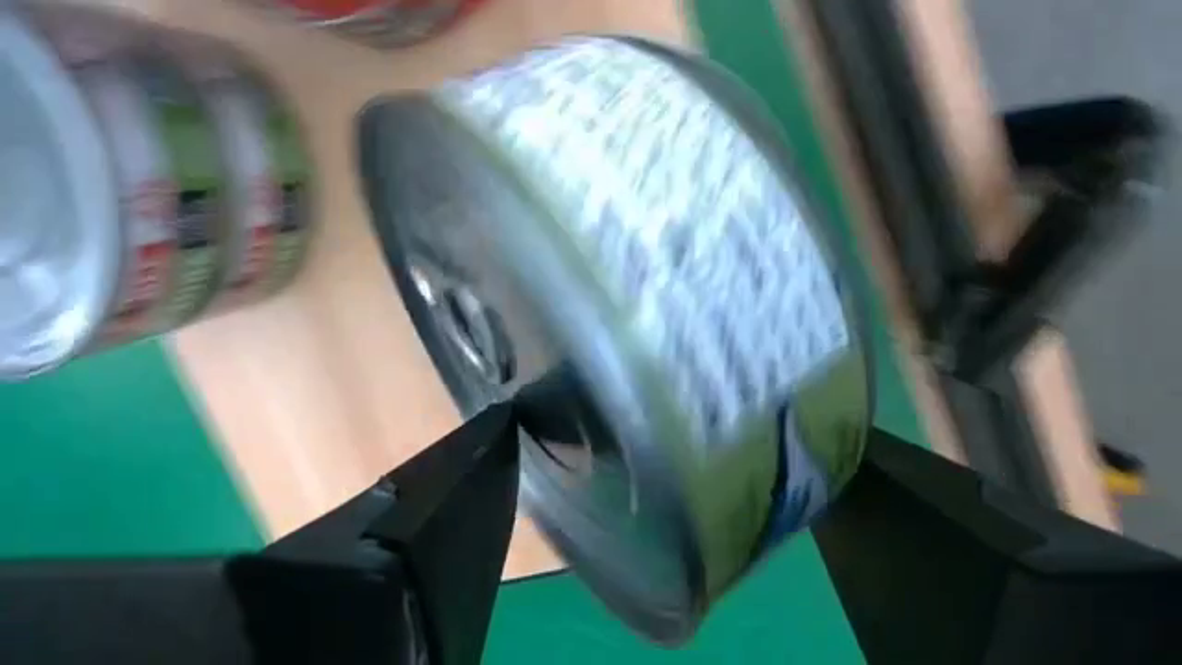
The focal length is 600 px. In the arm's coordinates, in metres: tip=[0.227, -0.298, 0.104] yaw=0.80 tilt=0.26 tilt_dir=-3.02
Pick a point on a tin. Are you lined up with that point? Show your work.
Tin: at (628, 314)
Where the gripper would land: (647, 433)
Gap right in the picture ≈ 0.002 m
Gap up in the picture ≈ 0.028 m
Picture right, in the arm's axes = (cos(yaw), sin(yaw)) = (cos(0.80), sin(0.80)) = (0.697, 0.717)
Picture up, in the arm's axes = (-sin(yaw), cos(yaw)) = (-0.717, 0.697)
Move = gap right × picture right + gap up × picture up = 0.002 × (0.697, 0.717) + 0.028 × (-0.717, 0.697) = (-0.019, 0.021) m
New position = tip + move = (0.227, -0.298) + (-0.019, 0.021) = (0.208, -0.277) m
Length of the move = √((-0.019)² + 0.021²) = 0.028 m
Lined up (within 0.02 m)? 0.028 ≥ 0.02, so no
